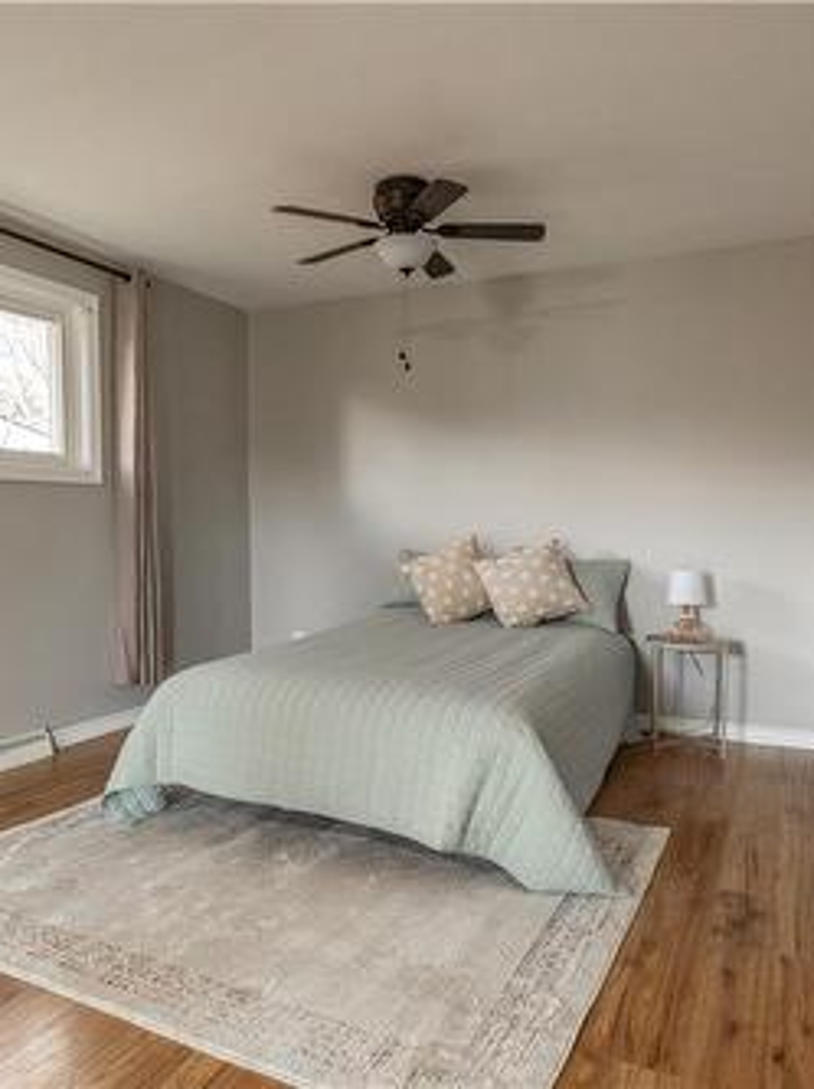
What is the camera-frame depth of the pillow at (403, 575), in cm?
444.5
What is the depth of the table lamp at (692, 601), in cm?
376.2
